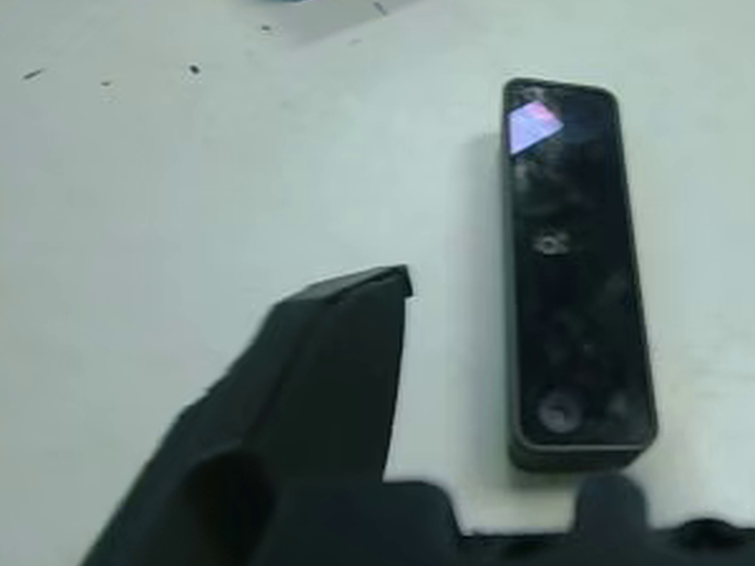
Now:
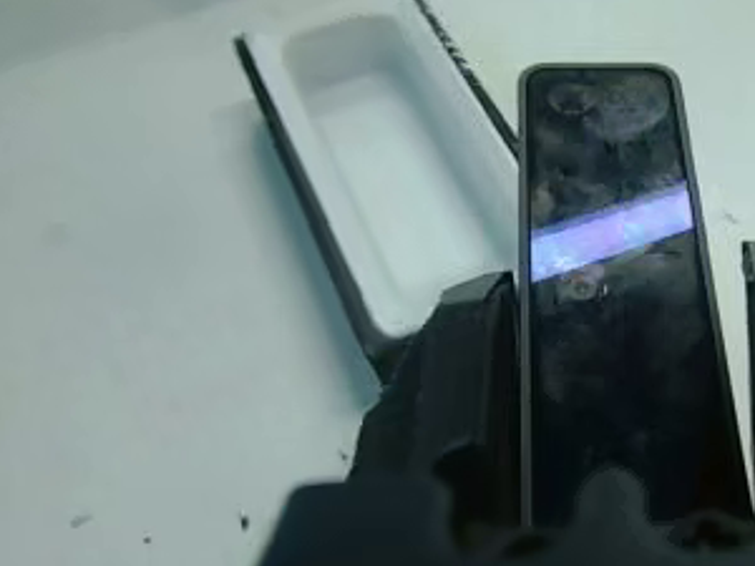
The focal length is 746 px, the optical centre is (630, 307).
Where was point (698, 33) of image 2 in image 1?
out of view
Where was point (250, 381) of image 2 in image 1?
out of view
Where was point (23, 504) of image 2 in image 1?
out of view
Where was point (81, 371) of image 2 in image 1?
out of view
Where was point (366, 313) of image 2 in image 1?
out of view
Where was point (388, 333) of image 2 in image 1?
out of view
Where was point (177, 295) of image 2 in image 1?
out of view
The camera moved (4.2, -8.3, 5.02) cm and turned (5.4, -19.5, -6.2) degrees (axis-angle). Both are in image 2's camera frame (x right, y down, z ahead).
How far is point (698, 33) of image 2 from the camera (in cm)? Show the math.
Same point in image 1: out of view, so can't triangulate
Depth ~ 22.6 cm
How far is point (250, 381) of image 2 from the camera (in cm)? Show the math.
Same point in image 1: out of view, so can't triangulate
Depth ~ 15.8 cm
